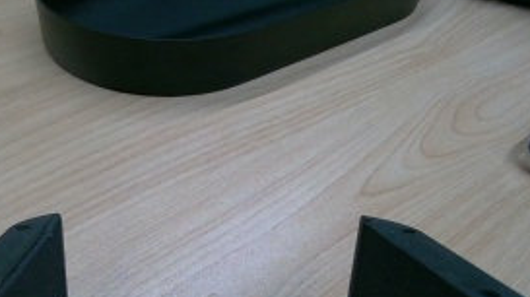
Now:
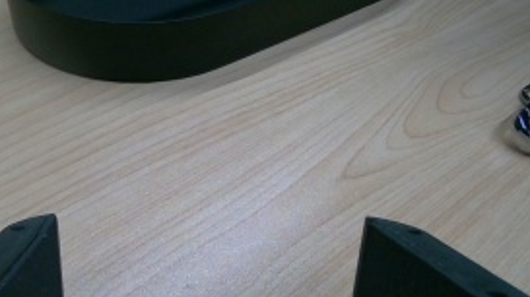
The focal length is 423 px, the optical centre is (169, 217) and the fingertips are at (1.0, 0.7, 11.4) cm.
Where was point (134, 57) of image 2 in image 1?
[160, 72]
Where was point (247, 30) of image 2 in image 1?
[269, 48]
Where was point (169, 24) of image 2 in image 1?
[191, 41]
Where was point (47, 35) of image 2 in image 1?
[73, 48]
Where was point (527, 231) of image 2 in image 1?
out of view
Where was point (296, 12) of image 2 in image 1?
[316, 32]
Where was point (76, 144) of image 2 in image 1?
[104, 155]
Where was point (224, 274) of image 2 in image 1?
[246, 284]
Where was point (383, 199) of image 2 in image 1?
[400, 216]
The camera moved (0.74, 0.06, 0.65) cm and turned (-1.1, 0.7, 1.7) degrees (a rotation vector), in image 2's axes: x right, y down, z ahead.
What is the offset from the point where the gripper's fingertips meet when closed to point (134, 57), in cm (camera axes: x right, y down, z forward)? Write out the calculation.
In image 1: (160, 72)
Lens distortion: small
Without the rotation = (160, 72) rotated by (1.1, -0.7, -1.7) degrees = (150, 63)
Shift in x = 150 - 134 = 16 px
Pixels from centre = 150 - 169 = -19 px
Depth = (focal length * move right - pixels from centre * move ahead) / shift = (423 * 0.74 - (-19) * 0.65) / 16 = (313.02 - (-12.35)) / 16 = 325.37 / 16 = 20.3 cm
Right of the camera = (x - centre x) * depth / focal length = (134 - 169) * 20.3 / 423 = -1.7 cm
Down from the camera = (y - centre y) * depth / focal length = (57 - 217) * 20.3 / 423 = -7.7 cm
Offset = (right, down, depth) - fingertips = (-1.7, -7.7, 20.3) - (1.0, 0.7, 11.4) = (-2.7, -8.4, 8.9) cm
Would the fingertips close on that exact spot? no
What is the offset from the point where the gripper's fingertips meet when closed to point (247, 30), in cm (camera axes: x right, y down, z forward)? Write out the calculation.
In image 1: (269, 48)
Lens distortion: small
Without the rotation = (269, 48) rotated by (1.1, -0.7, -1.7) degrees = (259, 36)
Shift in x = 259 - 247 = 12 px
Pixels from centre = 259 - 169 = 90 px
Depth = (focal length * move right - pixels from centre * move ahead) / shift = (423 * 0.74 - 90 * 0.65) / 12 = (313.02 - 58.5) / 12 = 254.52 / 12 = 21.2 cm
Right of the camera = (x - centre x) * depth / focal length = (247 - 169) * 21.2 / 423 = 3.9 cm
Down from the camera = (y - centre y) * depth / focal length = (30 - 217) * 21.2 / 423 = -9.4 cm
Offset = (right, down, depth) - fingertips = (3.9, -9.4, 21.2) - (1.0, 0.7, 11.4) = (2.9, -10.1, 9.8) cm
Would the fingertips close on that exact spot? no
